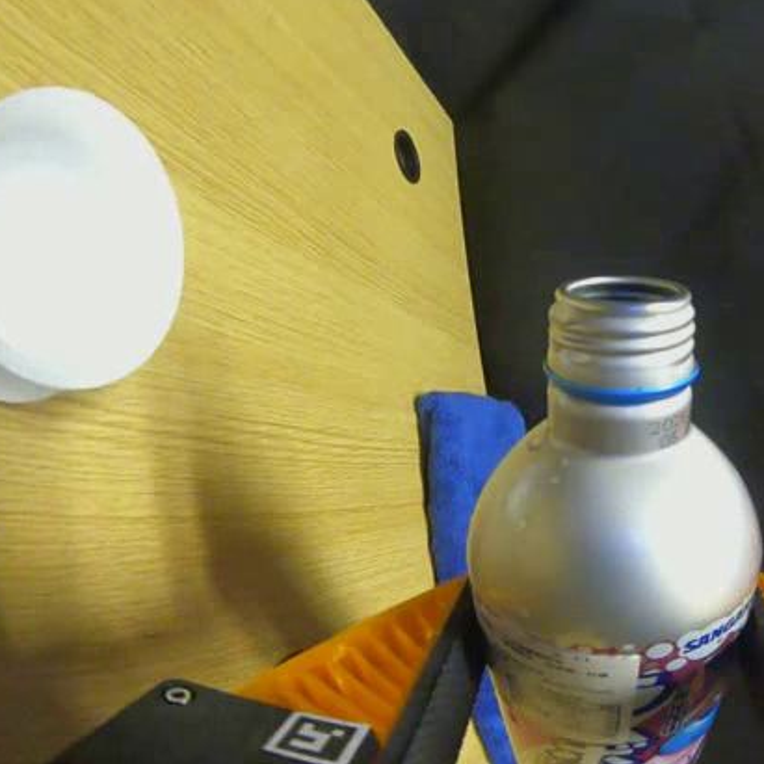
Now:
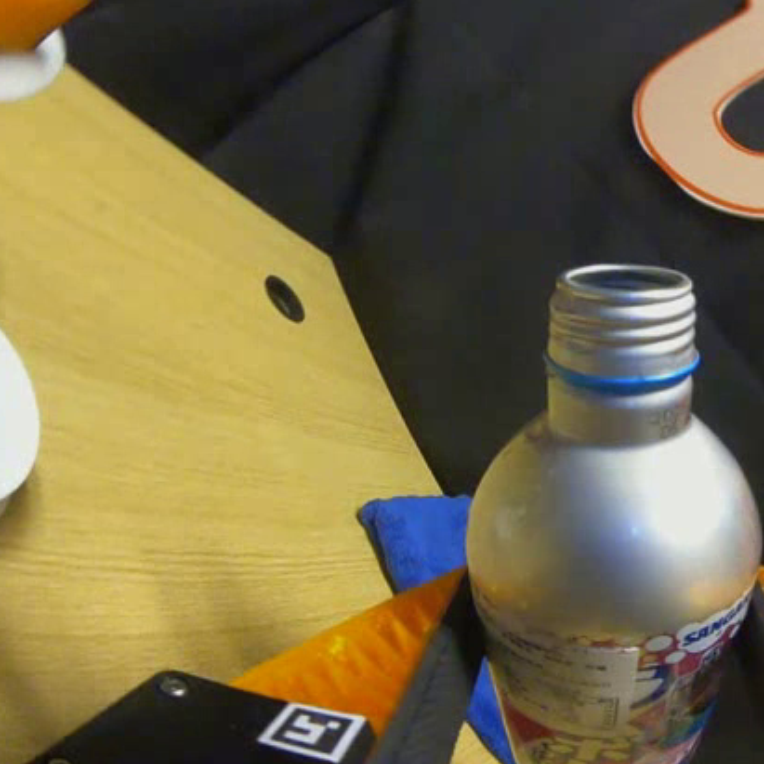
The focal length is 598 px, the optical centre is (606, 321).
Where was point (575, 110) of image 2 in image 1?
[751, 76]
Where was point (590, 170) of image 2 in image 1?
[746, 138]
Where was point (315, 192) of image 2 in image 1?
[461, 57]
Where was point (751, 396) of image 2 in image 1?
out of view
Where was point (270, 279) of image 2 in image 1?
[400, 133]
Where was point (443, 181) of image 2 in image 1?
[604, 98]
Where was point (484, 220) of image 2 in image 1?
[632, 152]
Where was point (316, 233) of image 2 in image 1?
[450, 97]
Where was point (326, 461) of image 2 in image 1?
[403, 338]
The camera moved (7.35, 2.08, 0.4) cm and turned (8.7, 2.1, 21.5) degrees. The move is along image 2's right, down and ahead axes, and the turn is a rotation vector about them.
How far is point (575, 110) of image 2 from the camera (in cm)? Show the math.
Same point in image 1: (751, 76)
Lens distortion: too large to triangulate
Estimated depth ≈ 59.6 cm
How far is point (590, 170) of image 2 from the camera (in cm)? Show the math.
Same point in image 1: (746, 138)
Lens distortion: too large to triangulate
Estimated depth ≈ 56.6 cm
